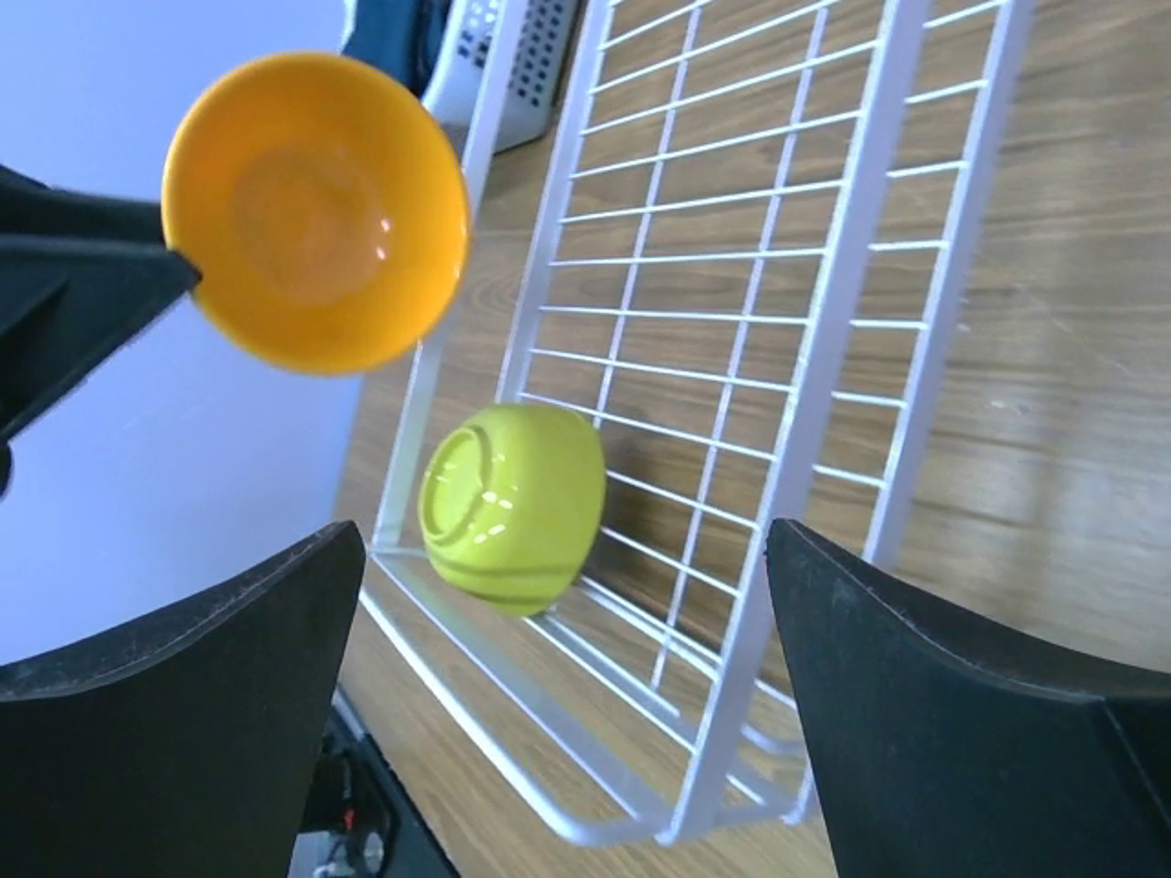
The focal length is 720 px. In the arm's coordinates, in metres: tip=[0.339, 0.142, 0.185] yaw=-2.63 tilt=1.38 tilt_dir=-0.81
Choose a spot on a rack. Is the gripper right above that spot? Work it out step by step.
Rack: at (745, 776)
Spot straight below the gripper: (966, 610)
Error right in the image ≈ -0.055 m
Error up in the image ≈ -0.051 m
Image right, in the arm's axes = (cos(yaw), sin(yaw)) = (cos(-2.63), sin(-2.63)) = (-0.872, -0.490)
Image up, in the arm's axes = (-sin(yaw), cos(yaw)) = (0.490, -0.872)
Move = error right × image right + error up × image up = -0.055 × (-0.872, -0.490) + (-0.051) × (0.490, -0.872) = (0.023, 0.071) m
Goal = tip + move = (0.339, 0.142) + (0.023, 0.071) = (0.362, 0.213) m
Length of the move = √(0.023² + 0.071²) = 0.075 m
Lined up (within 0.02 m)? 0.075 ≥ 0.02, so no
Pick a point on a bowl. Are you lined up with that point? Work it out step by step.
Bowl: at (315, 196)
Spot straight below the gripper: (966, 610)
Error right in the image ≈ -0.115 m
Error up in the image ≈ 0.153 m
Image right, in the arm's axes = (cos(yaw), sin(yaw)) = (cos(-2.63), sin(-2.63)) = (-0.872, -0.490)
Image up, in the arm's axes = (-sin(yaw), cos(yaw)) = (0.490, -0.872)
Move = error right × image right + error up × image up = -0.115 × (-0.872, -0.490) + 0.153 × (0.490, -0.872) = (0.175, -0.077) m
Goal = tip + move = (0.339, 0.142) + (0.175, -0.077) = (0.514, 0.065) m
Length of the move = √(0.175² + (-0.077)²) = 0.191 m
Lined up (within 0.02 m)? 0.191 ≥ 0.02, so no
